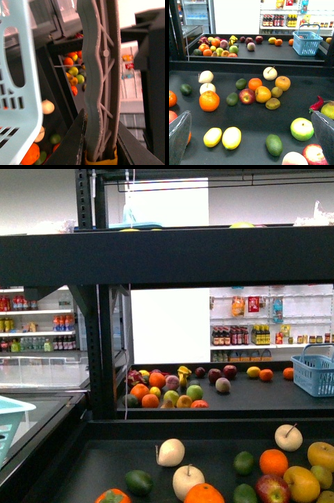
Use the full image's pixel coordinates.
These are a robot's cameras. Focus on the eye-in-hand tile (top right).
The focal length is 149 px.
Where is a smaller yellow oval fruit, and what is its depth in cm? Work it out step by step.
Location: (212, 137)
Endpoints: (204, 145), (220, 129)
Span in the image = √((220 - 204)² + (145 - 129)²) = 23 px
Physical span ≈ 8.2 cm
Distance = focal length · physical span / span in the image = 149 · 8.2 / 23 = 53.1 cm
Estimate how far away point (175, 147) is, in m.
0.080
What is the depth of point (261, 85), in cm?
84.1
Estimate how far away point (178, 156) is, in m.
0.085
